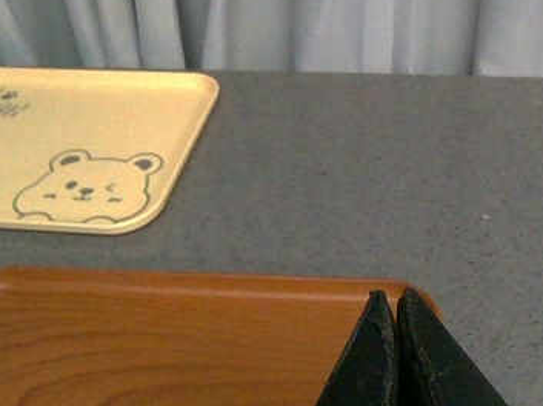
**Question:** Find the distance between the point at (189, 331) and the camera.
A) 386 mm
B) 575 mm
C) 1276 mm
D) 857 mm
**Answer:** A

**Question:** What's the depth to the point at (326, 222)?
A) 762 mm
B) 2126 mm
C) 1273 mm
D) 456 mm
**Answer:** D

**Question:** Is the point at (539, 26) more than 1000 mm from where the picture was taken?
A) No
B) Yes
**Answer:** A

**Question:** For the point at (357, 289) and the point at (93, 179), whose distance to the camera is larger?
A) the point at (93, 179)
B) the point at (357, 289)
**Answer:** A

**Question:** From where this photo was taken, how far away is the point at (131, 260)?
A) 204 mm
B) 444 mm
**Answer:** B

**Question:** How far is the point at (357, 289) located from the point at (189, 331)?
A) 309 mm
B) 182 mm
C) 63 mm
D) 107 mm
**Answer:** D

